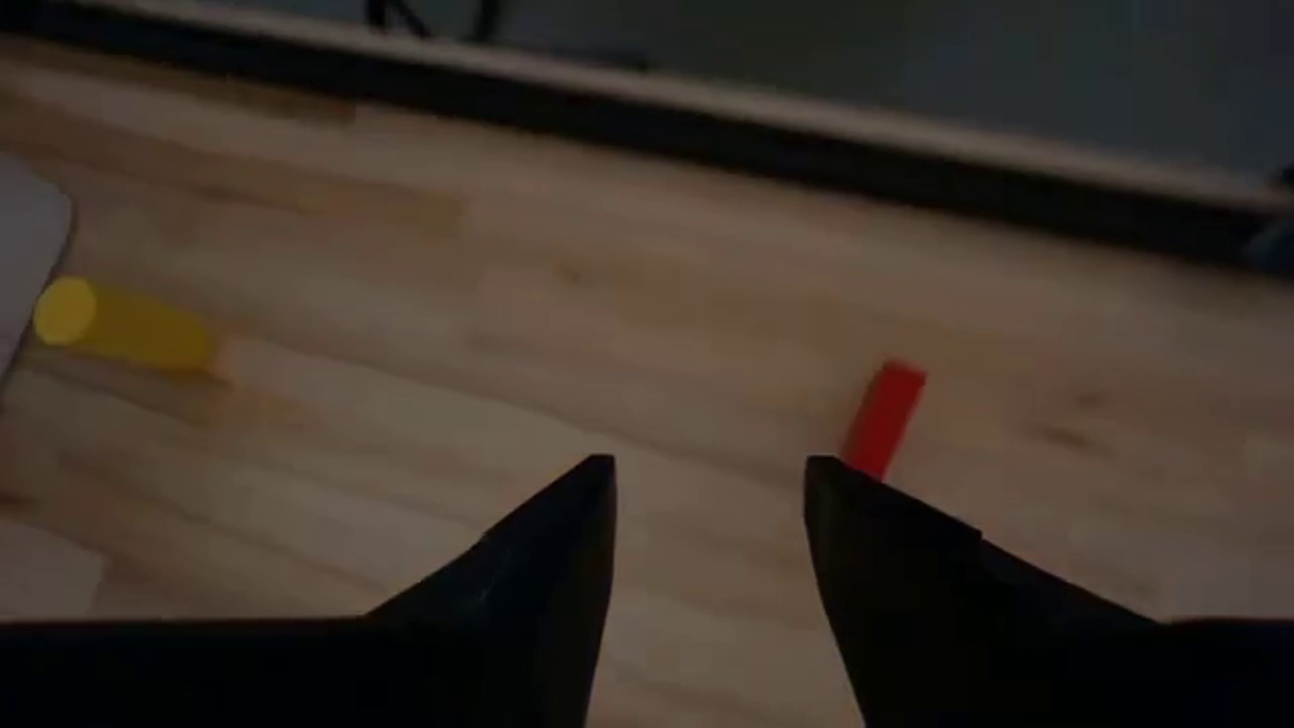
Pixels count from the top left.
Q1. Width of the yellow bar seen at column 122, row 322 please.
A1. roughly 2.9 centimeters

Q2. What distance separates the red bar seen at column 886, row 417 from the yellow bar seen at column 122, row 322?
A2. roughly 31.9 centimeters

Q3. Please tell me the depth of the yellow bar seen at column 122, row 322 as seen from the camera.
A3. roughly 28.0 centimeters

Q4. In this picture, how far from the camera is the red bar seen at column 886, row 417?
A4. roughly 24.5 centimeters

